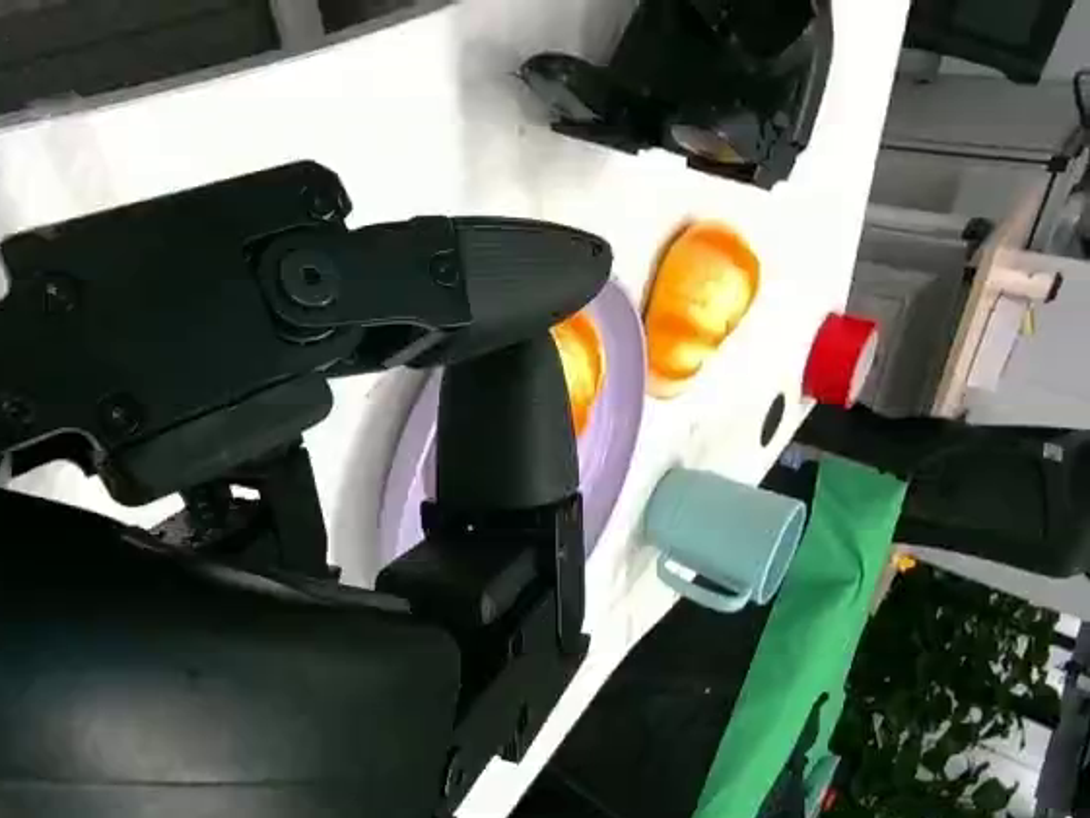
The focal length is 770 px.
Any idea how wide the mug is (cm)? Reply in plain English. The true width of the mug is 11.5 centimeters.
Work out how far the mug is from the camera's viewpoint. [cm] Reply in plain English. From the look of it, the mug is 54.8 centimeters from the camera.
